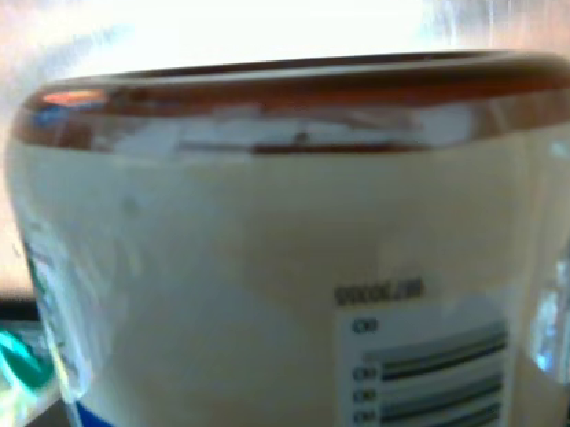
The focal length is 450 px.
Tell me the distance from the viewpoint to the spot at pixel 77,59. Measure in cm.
about 17.2 cm
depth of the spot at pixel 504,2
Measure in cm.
about 13.9 cm
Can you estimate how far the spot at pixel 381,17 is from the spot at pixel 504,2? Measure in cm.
about 4.0 cm
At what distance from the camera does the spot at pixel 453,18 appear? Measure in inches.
about 5.7 in
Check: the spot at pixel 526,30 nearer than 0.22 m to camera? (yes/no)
yes
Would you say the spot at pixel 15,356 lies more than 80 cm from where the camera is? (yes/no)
no
